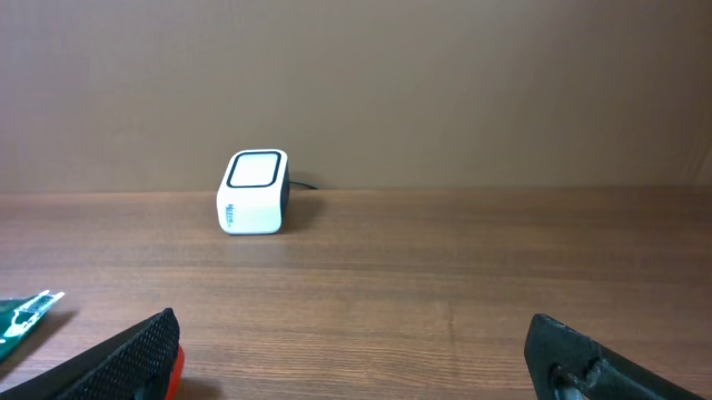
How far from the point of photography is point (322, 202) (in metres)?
0.590

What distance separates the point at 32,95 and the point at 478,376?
786 millimetres

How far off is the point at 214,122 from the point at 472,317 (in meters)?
0.495

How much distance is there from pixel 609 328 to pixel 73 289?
1.852 feet

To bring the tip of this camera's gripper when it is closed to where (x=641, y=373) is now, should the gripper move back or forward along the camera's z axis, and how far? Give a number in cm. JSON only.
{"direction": "back", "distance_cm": 3.1}

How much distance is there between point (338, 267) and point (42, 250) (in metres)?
0.419

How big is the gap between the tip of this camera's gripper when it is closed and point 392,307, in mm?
284

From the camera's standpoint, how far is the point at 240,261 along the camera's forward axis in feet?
1.482

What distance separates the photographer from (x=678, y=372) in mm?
286

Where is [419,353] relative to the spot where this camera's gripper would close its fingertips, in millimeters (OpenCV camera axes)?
(59, 100, 218)

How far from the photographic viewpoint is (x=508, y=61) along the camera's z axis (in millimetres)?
527

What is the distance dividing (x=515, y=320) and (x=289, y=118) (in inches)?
17.16

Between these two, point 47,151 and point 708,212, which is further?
point 47,151

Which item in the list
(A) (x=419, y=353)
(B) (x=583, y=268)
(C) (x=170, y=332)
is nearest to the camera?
(C) (x=170, y=332)

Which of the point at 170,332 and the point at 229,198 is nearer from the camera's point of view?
the point at 170,332

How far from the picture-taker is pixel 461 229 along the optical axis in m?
0.499

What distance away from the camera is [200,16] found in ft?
1.744

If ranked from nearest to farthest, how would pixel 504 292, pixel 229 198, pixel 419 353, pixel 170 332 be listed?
1. pixel 170 332
2. pixel 419 353
3. pixel 504 292
4. pixel 229 198

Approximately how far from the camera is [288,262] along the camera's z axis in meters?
0.445

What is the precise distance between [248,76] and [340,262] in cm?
33.4

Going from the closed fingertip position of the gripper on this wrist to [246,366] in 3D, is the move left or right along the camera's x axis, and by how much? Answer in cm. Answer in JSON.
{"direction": "left", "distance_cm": 9.1}

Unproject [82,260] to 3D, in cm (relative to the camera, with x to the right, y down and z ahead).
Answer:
(-35.4, 8.1, 46.8)

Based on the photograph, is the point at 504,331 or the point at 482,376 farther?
the point at 504,331

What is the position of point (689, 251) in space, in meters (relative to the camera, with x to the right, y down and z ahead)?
(0.404, 0.064, 0.430)

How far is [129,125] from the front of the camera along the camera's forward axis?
618mm

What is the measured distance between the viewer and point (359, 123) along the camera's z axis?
587 mm

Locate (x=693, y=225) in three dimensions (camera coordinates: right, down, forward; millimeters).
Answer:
(461, 36, 484)
